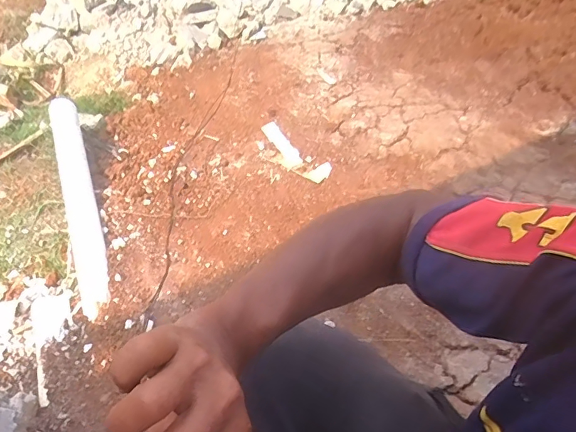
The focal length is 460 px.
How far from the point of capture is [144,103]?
1725 mm

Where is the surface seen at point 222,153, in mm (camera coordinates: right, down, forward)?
(-216, -198, 1474)

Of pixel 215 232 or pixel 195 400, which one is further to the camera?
pixel 215 232

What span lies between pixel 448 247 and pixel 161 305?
890mm

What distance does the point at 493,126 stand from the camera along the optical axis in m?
1.245

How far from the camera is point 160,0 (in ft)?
6.851

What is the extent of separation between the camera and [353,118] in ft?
4.592

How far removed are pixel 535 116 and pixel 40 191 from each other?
1.513 m

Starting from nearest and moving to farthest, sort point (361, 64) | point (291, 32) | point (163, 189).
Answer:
1. point (163, 189)
2. point (361, 64)
3. point (291, 32)

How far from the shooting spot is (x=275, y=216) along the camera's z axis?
1.244 metres

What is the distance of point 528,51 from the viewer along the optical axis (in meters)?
1.413

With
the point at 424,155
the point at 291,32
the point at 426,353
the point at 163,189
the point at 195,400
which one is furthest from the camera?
the point at 291,32

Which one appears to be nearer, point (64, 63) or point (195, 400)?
point (195, 400)

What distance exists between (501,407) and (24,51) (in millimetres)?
2284

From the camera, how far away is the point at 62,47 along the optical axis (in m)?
1.966

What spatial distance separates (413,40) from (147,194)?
1055 millimetres

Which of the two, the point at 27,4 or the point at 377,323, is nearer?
the point at 377,323

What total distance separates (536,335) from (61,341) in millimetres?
1046

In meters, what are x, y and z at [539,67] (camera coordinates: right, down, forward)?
(0.683, -0.403, 1.379)

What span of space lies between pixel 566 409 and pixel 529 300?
6.7 cm

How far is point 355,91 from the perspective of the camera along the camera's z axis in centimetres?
152.9

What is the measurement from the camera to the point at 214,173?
1414mm

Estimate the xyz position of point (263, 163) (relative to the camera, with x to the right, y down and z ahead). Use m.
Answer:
(-0.077, -0.153, 1.376)
